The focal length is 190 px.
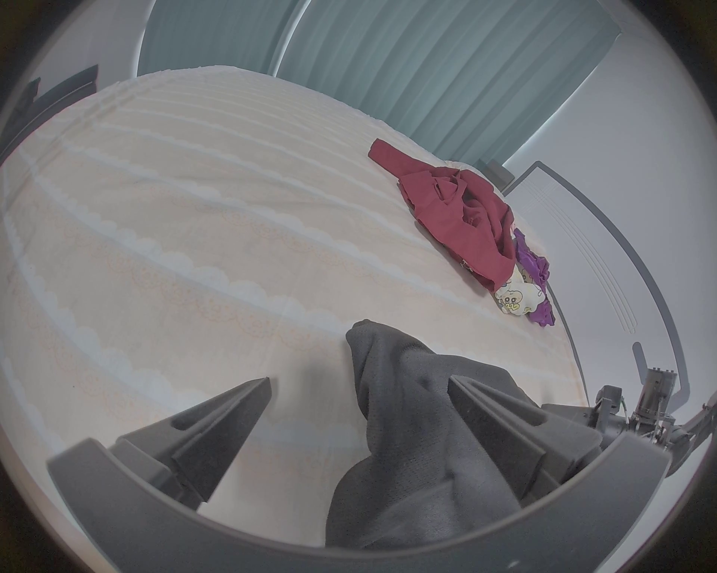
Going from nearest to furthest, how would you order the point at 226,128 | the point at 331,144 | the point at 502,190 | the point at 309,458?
the point at 309,458 < the point at 226,128 < the point at 331,144 < the point at 502,190

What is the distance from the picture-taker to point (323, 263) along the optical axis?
0.164 m

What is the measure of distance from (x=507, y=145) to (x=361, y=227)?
5.868 ft

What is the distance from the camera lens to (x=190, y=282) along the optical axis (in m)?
0.104

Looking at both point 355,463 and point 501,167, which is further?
point 501,167

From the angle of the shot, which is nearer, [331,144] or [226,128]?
[226,128]

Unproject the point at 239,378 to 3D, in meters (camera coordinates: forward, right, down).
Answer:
(0.094, -0.068, 0.052)

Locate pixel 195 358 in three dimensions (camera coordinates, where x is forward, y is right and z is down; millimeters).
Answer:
(86, -93, 41)

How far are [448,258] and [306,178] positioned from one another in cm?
23.0

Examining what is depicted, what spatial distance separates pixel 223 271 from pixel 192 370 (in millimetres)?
69

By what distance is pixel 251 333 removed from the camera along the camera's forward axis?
0.110m

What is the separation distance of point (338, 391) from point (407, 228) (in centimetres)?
22.6

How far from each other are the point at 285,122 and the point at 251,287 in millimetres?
380

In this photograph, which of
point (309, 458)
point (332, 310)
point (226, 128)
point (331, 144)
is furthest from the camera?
point (331, 144)

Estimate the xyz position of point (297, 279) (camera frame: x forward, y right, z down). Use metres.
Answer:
(0.145, -0.046, -0.006)

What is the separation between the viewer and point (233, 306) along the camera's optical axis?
113 millimetres

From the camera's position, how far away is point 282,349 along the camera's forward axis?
115 millimetres

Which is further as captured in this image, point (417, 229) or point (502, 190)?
point (502, 190)

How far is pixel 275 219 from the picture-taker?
0.163 m

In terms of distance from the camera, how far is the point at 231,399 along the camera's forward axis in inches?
2.55

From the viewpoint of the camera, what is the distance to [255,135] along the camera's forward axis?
22.9 centimetres

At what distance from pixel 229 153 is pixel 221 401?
0.265 metres

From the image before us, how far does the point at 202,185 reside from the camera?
14.2cm
